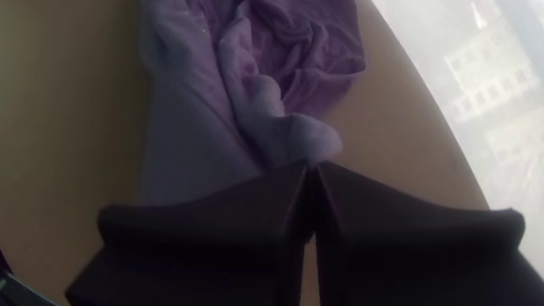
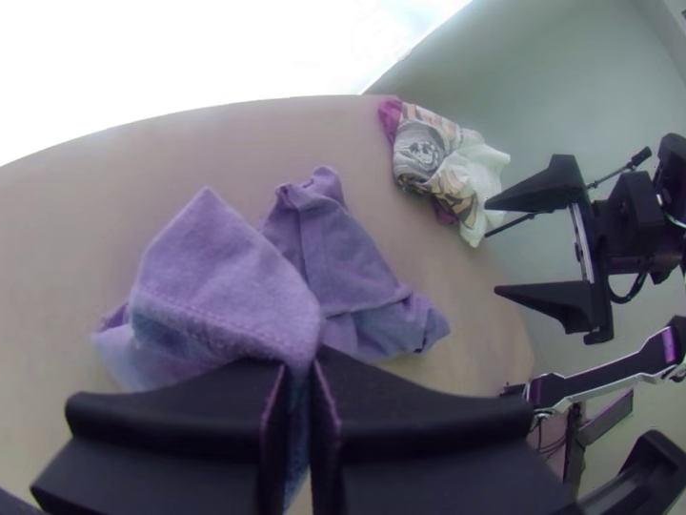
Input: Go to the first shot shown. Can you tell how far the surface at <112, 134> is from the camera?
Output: Roughly 0.267 m.
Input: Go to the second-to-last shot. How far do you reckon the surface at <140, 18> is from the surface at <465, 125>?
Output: Just about 0.719 m.
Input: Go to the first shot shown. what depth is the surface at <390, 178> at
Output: About 0.377 m from the camera.
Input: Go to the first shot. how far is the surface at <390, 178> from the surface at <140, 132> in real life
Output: My estimate is 0.305 m.
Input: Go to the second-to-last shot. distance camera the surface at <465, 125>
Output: Its depth is about 0.634 m.
